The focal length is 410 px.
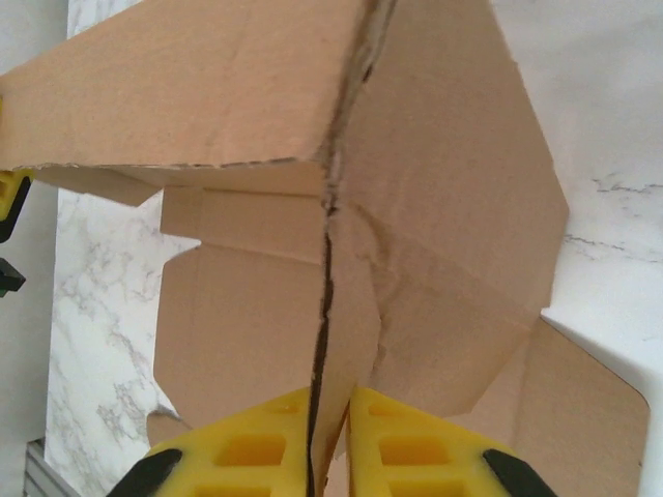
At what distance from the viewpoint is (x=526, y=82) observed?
0.20 meters

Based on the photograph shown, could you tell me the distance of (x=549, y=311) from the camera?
18.6 centimetres

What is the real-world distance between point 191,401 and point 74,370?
263 mm

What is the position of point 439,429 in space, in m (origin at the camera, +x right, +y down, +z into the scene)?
(0.019, 0.031, 0.070)

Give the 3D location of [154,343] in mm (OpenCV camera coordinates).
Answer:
(-172, 89, 397)

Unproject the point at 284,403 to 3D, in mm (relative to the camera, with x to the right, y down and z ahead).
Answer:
(-9, 30, 81)

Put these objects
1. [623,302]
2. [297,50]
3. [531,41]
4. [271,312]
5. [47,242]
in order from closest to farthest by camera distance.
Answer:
[297,50] < [623,302] < [531,41] < [271,312] < [47,242]

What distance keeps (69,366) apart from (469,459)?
0.60m

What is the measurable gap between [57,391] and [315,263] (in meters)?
0.49

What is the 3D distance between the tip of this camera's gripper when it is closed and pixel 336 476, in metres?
0.19

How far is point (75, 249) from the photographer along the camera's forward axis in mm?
529

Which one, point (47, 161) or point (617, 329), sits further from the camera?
point (617, 329)

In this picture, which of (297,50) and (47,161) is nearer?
(297,50)

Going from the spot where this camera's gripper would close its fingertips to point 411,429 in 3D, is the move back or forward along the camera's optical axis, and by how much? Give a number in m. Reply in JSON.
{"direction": "back", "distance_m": 0.022}

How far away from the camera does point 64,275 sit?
54.8 centimetres

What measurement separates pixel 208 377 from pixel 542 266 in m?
0.27

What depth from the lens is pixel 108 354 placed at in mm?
459

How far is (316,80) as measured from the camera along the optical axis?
0.200 ft

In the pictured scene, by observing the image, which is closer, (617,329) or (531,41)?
(617,329)

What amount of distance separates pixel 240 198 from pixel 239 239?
0.03 m

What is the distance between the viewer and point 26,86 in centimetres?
17.6

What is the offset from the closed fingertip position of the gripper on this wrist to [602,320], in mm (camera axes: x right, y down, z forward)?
(116, -7, 80)

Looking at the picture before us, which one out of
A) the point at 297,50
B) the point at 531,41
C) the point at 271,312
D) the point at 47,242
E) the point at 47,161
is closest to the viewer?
the point at 297,50

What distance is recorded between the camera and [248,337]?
31.2cm

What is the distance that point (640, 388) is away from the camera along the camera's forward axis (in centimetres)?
16.4

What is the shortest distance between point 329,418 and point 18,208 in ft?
0.73

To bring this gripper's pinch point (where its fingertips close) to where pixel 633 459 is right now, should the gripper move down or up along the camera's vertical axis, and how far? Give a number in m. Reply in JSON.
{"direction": "down", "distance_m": 0.049}
